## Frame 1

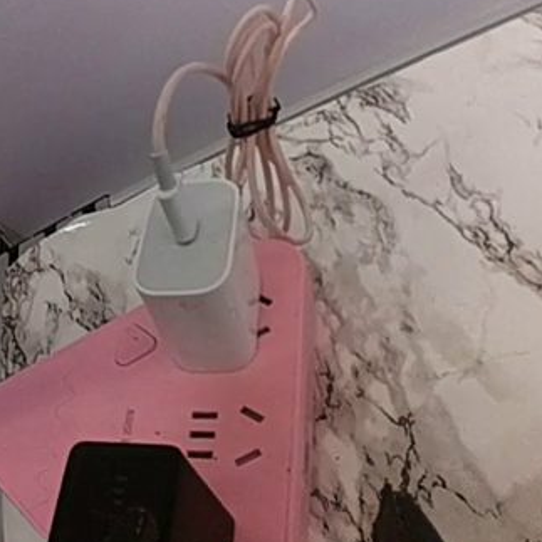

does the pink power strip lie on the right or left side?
left
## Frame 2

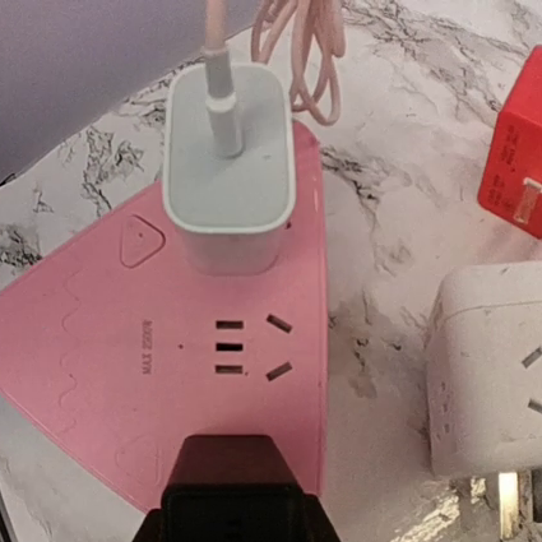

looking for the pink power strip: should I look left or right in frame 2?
left
